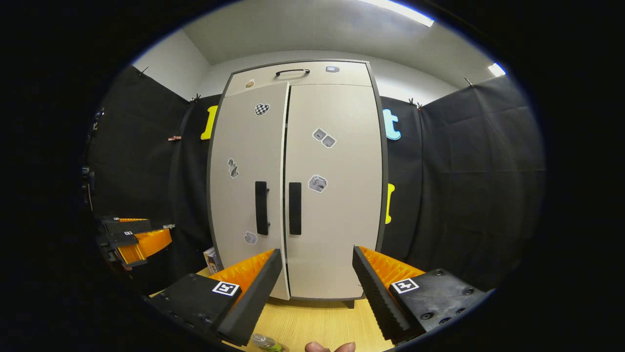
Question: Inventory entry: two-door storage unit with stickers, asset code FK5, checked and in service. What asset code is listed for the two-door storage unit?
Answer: FK5

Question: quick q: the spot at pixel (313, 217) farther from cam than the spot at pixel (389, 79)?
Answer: no

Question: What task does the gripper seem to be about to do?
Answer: Possibly opening the cabinet

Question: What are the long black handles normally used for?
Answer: Pulling the doors open

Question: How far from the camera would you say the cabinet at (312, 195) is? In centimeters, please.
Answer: 35.4 cm

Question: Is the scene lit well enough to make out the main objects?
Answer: Yes, it is well lit

